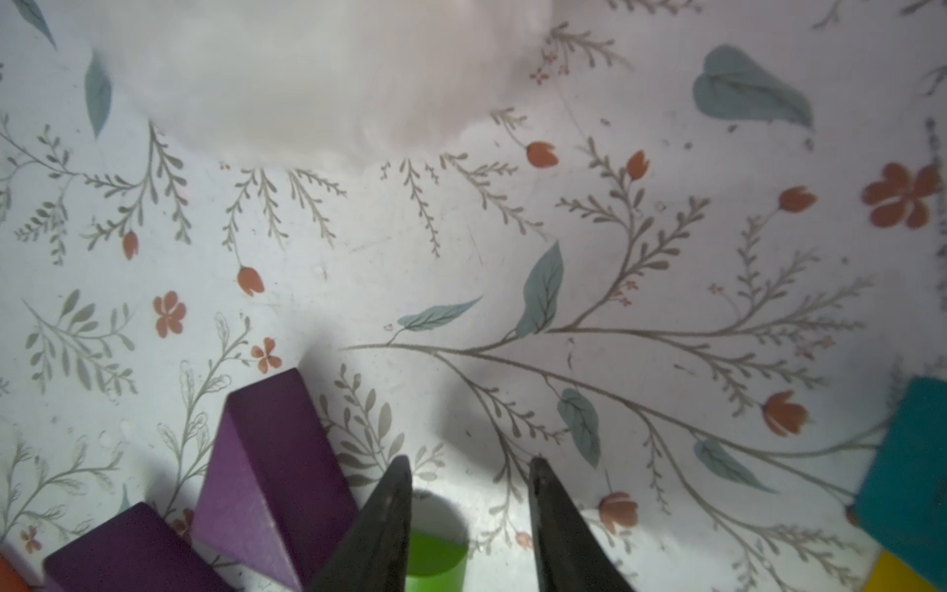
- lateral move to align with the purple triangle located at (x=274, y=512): 54 mm left.
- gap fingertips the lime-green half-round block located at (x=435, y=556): 34 mm.
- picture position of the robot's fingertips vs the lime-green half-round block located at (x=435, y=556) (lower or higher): Higher.
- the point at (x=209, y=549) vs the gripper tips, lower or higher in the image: Lower.
